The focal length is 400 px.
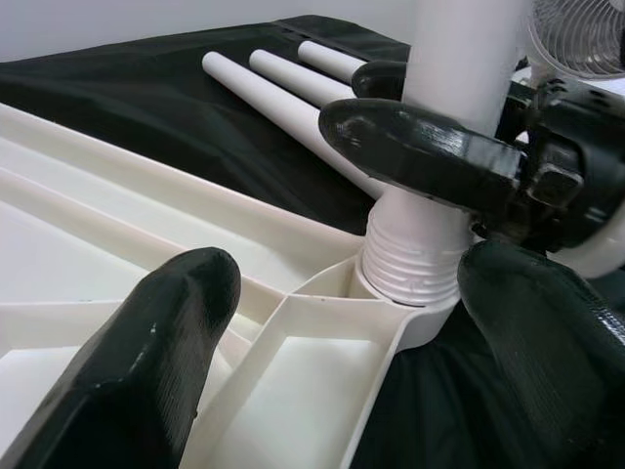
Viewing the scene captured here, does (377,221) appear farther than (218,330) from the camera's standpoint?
Yes

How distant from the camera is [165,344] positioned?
6.2cm

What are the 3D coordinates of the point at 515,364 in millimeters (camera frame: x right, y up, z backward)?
(40, -26, -79)

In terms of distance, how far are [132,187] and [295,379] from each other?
18.5 cm

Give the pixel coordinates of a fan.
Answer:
(581, 34)

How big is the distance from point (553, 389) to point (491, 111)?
0.10 m

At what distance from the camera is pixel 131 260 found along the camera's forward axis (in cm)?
22.9

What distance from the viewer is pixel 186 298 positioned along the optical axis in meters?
0.07

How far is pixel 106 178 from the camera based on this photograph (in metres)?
0.28

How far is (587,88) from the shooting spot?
0.14 metres

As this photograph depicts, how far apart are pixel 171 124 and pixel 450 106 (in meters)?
0.29

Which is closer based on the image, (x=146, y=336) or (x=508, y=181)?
(x=146, y=336)

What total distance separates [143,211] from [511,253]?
235mm

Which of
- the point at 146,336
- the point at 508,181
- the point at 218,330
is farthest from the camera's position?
the point at 508,181

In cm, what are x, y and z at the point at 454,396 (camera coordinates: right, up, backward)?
(6.5, -7.6, -18.4)

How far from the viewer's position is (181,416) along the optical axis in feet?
0.23

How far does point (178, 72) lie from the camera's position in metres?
0.45

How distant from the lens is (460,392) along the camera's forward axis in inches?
7.31
